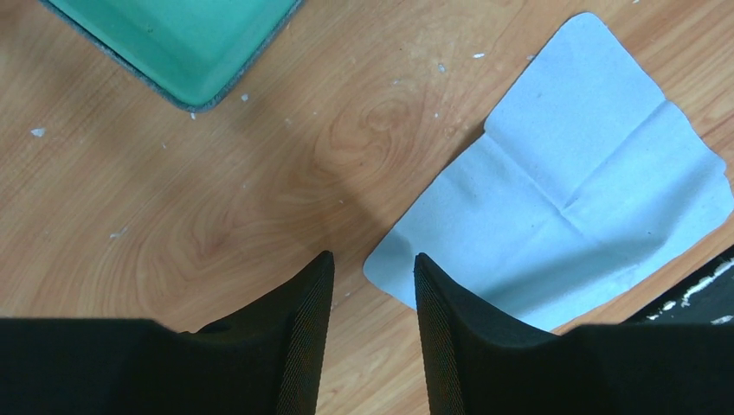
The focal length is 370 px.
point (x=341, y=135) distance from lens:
5.3 inches
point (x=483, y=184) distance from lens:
5.9 inches
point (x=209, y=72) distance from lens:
4.5 inches
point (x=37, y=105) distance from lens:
4.5 inches
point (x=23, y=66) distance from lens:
4.4 inches
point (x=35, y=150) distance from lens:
4.7 inches
